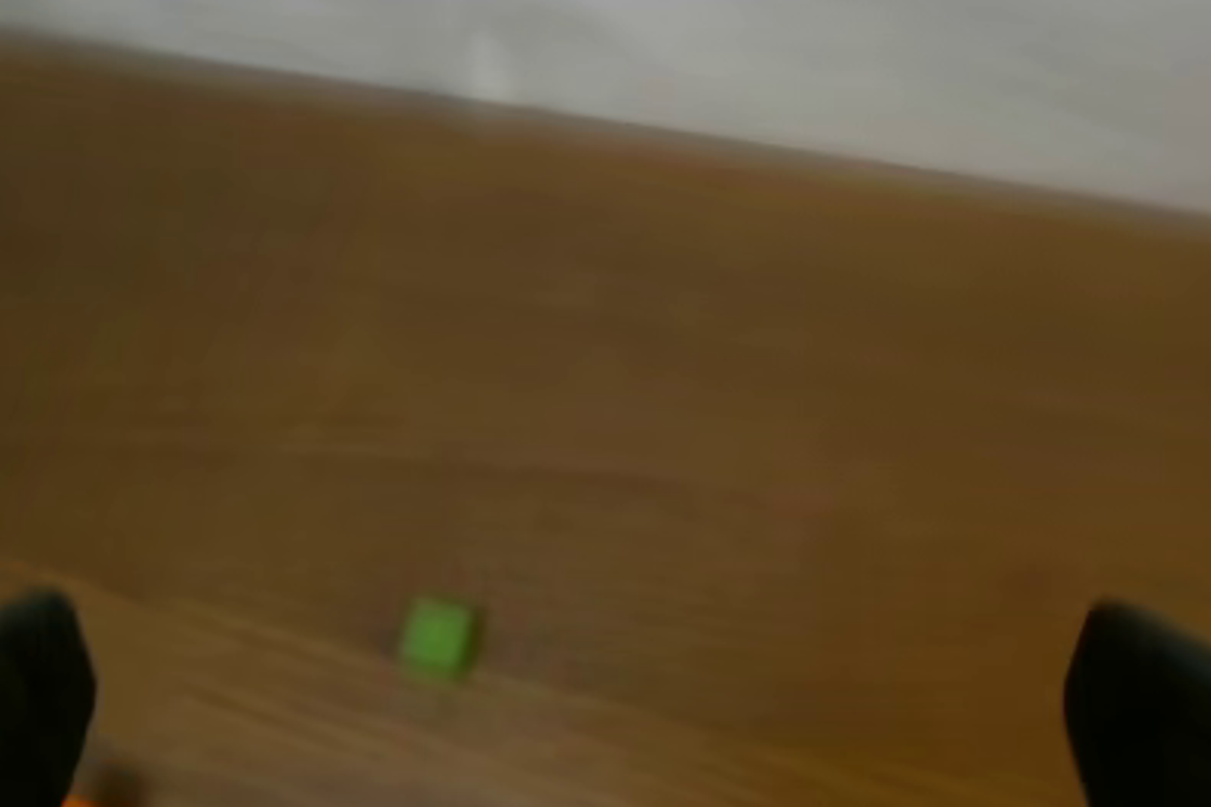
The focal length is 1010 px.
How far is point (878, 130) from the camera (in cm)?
65.0
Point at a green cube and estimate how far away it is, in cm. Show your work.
Location: (436, 639)
Endpoints: (403, 629), (474, 647)
Size in the image = √((474 - 403)² + (647 - 629)²) = 73 px
Real size ≈ 3.4 cm
Distance from the camera = focal length · real size / size in the image = 1010 · 3.4 / 73 = 47.0 cm
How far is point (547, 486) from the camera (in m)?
0.53
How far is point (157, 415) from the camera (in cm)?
55.4
